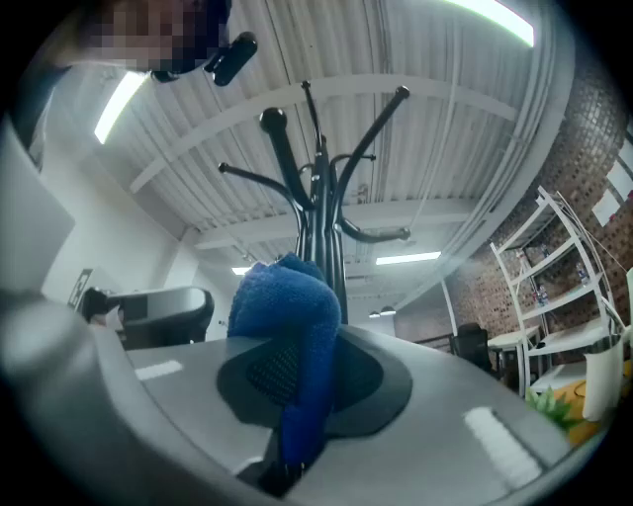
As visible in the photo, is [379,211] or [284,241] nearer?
[379,211]

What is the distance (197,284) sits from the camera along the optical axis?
8.858 feet

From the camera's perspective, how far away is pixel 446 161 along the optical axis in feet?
4.607

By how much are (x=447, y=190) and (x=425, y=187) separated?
430 mm

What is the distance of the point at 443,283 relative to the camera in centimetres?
303.6

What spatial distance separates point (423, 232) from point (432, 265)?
1230 millimetres

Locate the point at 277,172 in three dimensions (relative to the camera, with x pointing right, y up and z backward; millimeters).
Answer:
(-531, 987, -1727)

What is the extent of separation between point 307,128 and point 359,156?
62.12 inches

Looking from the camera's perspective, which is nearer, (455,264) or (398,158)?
(398,158)

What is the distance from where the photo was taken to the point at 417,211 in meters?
1.690

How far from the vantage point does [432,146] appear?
129.2 centimetres

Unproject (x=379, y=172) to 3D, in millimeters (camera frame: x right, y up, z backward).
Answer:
(747, 979, -1679)

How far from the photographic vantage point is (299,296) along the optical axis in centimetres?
8.6

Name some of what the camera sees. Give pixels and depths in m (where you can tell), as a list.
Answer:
- cloth (288,307): 0.084 m
- pole (325,228)

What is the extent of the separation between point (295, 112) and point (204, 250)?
3172 mm

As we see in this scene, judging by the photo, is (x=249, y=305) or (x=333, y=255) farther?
(x=333, y=255)

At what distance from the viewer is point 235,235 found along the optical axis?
2391mm

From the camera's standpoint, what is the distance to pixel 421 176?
5.401ft
